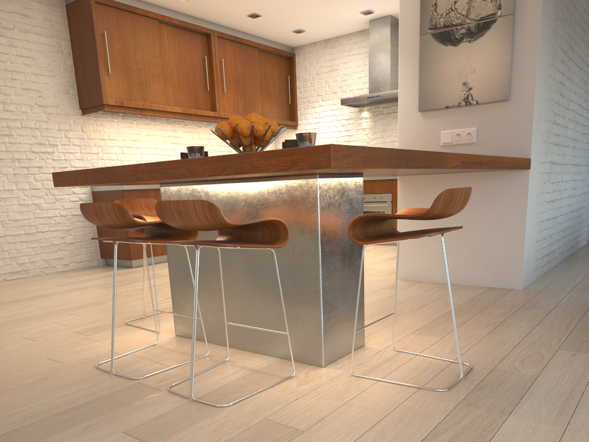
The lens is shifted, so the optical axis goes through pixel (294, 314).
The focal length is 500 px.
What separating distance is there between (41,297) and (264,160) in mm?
3160

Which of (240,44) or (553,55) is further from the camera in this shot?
(240,44)

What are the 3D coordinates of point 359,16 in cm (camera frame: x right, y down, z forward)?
(81, -370, 624)

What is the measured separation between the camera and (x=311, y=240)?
2146mm

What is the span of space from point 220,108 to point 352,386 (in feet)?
17.8

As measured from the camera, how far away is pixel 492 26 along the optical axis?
3.38 metres

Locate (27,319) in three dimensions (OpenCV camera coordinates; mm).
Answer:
(-1810, 35, 3404)

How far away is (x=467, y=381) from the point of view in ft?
6.67

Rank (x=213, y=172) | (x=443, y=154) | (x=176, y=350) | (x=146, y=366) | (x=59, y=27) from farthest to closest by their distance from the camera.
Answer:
(x=59, y=27) → (x=176, y=350) → (x=146, y=366) → (x=443, y=154) → (x=213, y=172)

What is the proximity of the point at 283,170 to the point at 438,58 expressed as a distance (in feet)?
8.67

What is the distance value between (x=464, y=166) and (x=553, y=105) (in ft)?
6.36

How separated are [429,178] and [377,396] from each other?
2509 millimetres

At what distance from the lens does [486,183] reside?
3.65m

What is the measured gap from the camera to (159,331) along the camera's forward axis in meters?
2.92

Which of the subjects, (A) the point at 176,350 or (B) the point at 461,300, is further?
(B) the point at 461,300

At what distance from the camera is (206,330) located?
2690 millimetres

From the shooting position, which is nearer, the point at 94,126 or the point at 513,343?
the point at 513,343

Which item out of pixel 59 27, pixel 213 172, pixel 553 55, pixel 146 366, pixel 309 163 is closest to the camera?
pixel 309 163

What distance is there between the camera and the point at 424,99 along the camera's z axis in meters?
3.76

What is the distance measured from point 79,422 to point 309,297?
1.05 metres

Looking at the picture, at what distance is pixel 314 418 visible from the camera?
1774 mm

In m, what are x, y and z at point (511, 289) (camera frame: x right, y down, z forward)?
(1.59, -0.18, 3.68)

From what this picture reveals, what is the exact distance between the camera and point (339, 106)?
23.7 feet
